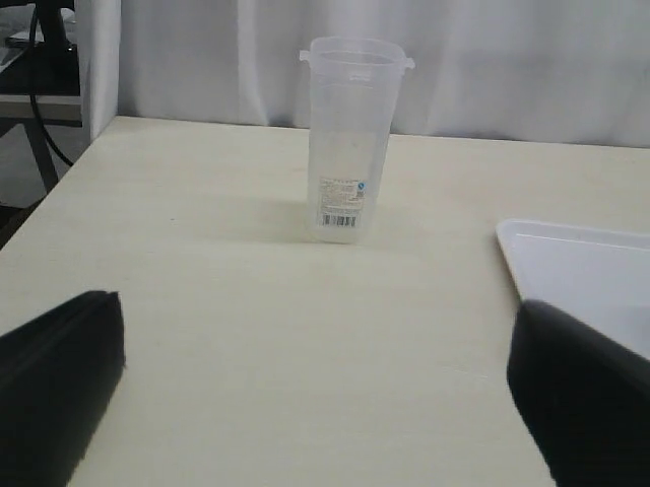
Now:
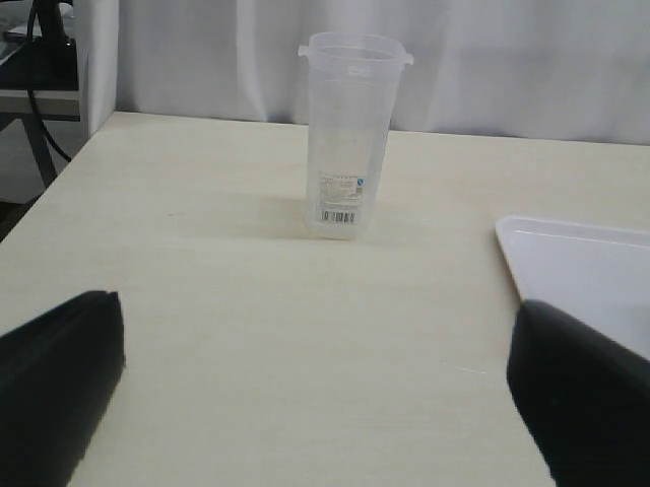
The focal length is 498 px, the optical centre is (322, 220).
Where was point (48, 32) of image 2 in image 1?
[50, 38]
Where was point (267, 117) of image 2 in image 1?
[268, 121]
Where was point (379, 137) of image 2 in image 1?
[380, 141]
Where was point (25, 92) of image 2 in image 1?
[27, 97]
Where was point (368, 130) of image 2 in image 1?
[368, 134]
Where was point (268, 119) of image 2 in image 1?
[269, 123]
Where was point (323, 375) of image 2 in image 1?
[325, 379]
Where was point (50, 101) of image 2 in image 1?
[52, 106]
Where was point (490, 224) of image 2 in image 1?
[490, 228]
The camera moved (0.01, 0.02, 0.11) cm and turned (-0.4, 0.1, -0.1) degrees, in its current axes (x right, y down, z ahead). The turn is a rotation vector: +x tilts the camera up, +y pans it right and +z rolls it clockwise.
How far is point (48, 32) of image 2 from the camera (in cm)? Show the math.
Same point in image 1: (50, 38)
Lens distortion: small
Corrected for the turn = (50, 38) rotated by (0.4, -0.1, 0.1) degrees = (48, 33)
Disparity in y = 33 - 32 = 1 px, too small to triangulate
Depth by eye ≈ 72.2 cm
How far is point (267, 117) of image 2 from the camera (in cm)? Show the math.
Same point in image 1: (268, 121)
Lens distortion: small
Corrected for the turn = (268, 121) rotated by (0.4, -0.1, 0.1) degrees = (267, 117)
Disparity in x = 267 - 267 = 0 px, too small to triangulate
Depth by eye ≈ 67.4 cm
